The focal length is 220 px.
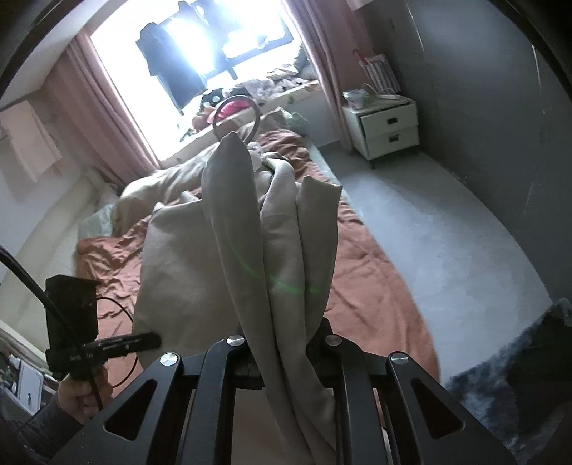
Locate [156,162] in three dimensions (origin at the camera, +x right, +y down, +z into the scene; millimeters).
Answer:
(-1076, -689, 1623)

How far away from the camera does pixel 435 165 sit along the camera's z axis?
122.1cm

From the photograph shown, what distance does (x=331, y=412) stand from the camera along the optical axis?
0.067 m

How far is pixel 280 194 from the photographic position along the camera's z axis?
0.106 m

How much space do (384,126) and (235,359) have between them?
5.015ft

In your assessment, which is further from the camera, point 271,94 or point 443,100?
point 271,94

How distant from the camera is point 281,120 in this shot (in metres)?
1.105

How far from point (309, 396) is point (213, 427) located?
0.133ft

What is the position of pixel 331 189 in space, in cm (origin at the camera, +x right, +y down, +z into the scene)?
(2.3, -2.5, 10.3)

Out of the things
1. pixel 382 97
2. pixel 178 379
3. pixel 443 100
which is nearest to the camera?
pixel 178 379

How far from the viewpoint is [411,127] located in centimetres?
120.2

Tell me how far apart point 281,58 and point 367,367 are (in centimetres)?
265.7

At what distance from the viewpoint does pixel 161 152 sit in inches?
66.03

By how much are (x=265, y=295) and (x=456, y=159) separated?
1506 mm

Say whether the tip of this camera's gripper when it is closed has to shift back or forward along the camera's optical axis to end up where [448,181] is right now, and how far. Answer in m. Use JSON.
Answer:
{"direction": "forward", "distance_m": 0.948}

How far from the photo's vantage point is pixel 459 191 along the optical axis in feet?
3.257

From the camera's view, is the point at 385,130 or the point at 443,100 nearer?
the point at 443,100

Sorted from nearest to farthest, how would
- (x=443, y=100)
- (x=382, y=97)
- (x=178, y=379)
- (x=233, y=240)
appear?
1. (x=178, y=379)
2. (x=233, y=240)
3. (x=443, y=100)
4. (x=382, y=97)

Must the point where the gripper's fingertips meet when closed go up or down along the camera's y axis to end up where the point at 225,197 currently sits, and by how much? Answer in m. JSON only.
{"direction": "up", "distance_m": 0.055}

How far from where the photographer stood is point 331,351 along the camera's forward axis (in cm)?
7.9

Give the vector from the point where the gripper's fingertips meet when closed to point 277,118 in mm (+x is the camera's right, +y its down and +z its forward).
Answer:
(-36, -716, 976)

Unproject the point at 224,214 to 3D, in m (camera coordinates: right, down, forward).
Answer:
(-0.024, -0.012, 0.088)

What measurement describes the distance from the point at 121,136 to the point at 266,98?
4.033ft

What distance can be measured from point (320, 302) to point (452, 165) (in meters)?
1.536

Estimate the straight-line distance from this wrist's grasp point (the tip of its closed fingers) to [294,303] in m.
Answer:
0.048

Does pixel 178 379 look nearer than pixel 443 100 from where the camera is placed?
Yes

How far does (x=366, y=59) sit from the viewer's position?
3.745ft
